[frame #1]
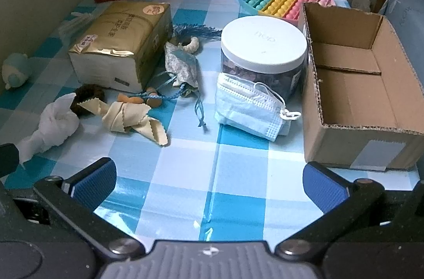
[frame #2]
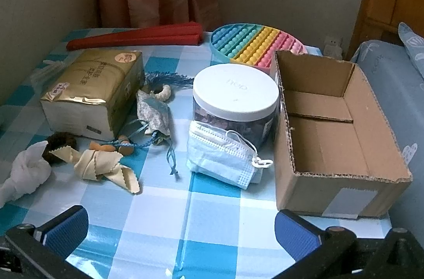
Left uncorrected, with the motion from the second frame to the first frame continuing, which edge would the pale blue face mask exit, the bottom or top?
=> top
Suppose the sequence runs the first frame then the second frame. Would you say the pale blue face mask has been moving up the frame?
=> no
